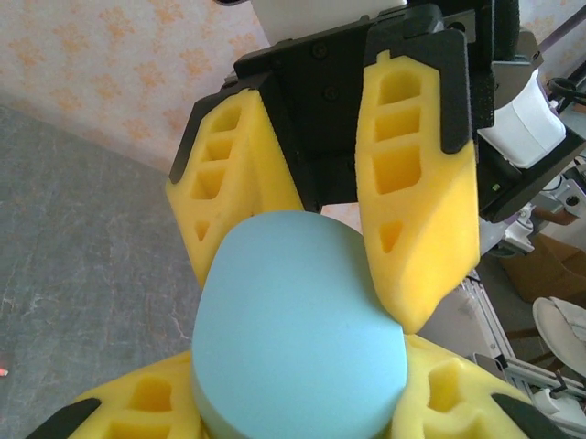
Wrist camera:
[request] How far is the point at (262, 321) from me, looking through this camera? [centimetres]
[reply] 6.6
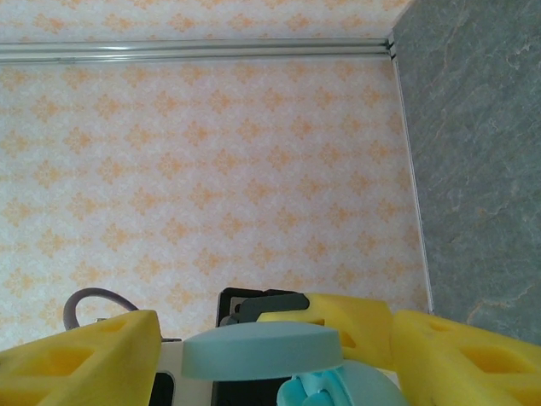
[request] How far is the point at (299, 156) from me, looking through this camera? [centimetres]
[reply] 78.3
